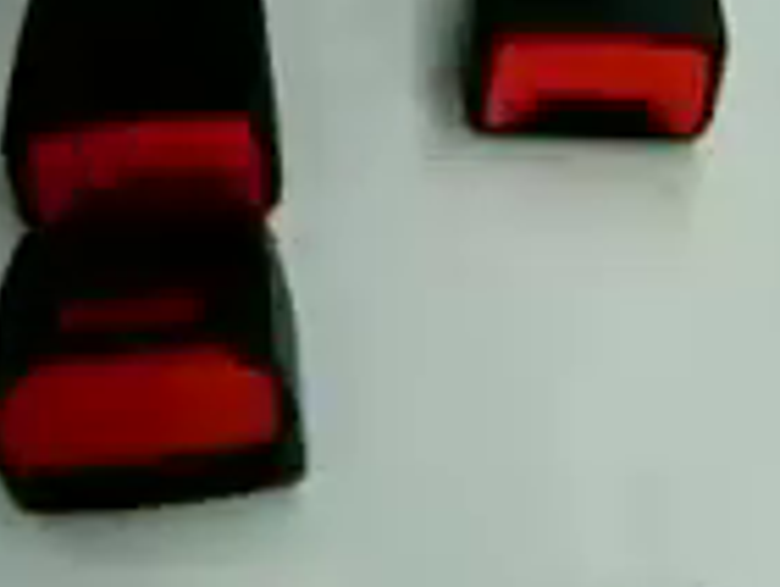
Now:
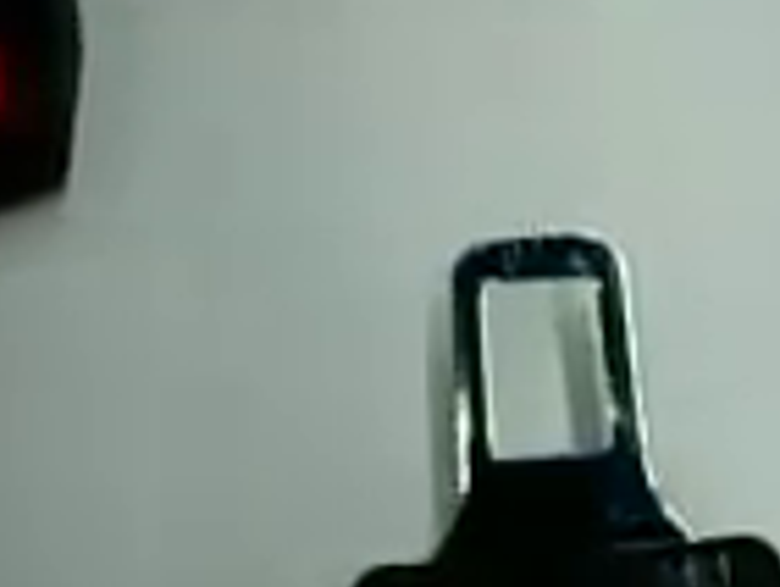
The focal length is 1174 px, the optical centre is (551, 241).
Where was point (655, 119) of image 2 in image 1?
out of view
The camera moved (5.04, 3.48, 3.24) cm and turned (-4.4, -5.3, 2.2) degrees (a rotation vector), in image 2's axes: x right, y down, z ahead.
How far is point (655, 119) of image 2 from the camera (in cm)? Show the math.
In image 1: out of view, so can't triangulate
Estimated depth ~ 18.6 cm
